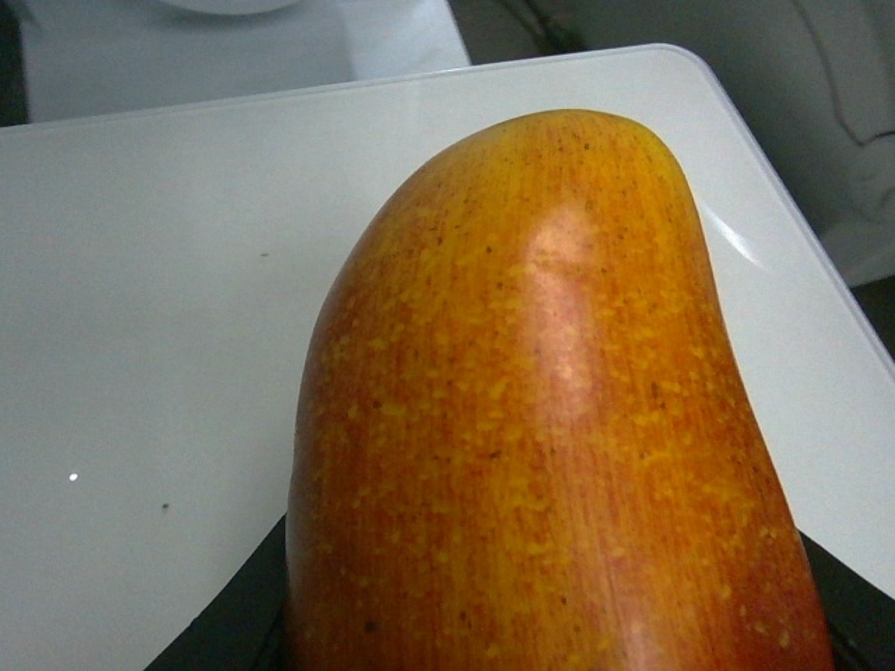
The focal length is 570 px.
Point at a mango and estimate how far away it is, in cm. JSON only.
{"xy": [560, 421], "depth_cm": 5.5}
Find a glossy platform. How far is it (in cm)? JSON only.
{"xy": [169, 280], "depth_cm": 17.3}
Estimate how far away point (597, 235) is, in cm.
6.3
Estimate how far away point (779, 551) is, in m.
0.06
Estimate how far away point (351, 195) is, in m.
0.19
